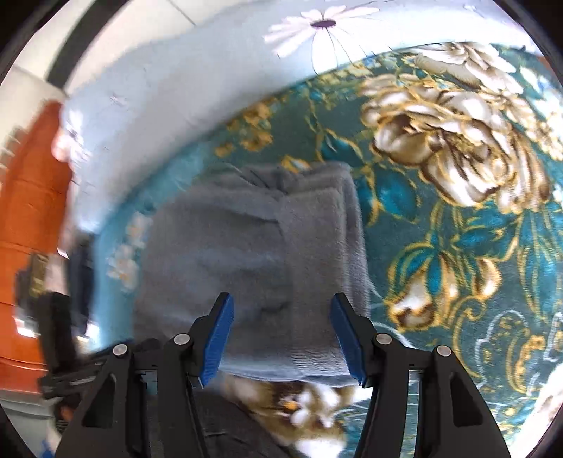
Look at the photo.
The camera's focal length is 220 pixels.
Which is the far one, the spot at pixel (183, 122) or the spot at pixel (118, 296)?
the spot at pixel (118, 296)

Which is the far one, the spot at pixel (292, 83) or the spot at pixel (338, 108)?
the spot at pixel (292, 83)

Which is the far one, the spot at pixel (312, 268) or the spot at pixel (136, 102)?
the spot at pixel (136, 102)

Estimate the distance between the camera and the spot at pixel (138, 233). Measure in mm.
346 mm

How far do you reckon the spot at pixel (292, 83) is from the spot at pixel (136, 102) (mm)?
302 mm

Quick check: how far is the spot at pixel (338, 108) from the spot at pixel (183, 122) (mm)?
239 mm

